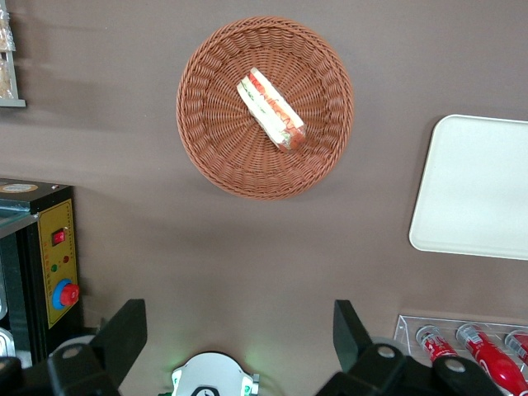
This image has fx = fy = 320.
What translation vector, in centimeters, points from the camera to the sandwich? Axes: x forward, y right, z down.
(49.1, 0.8, -14.1)
